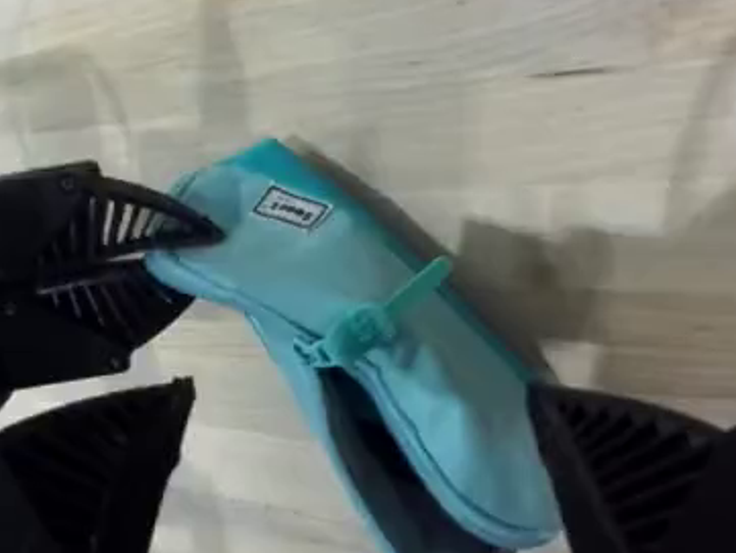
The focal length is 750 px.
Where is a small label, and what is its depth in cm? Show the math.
Position in the image: (290, 209)
Edges: (261, 198), (323, 219)
Apparent size = sqrt((323 - 261)^2 + (219 - 198)^2) = 65 px
True size ≈ 3.1 cm
Distance = focal length * true size / apparent size = 750 * 3.1 / 65 = 35.8 cm
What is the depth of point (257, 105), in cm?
38.6
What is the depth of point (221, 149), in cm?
40.4
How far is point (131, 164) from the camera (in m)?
0.438
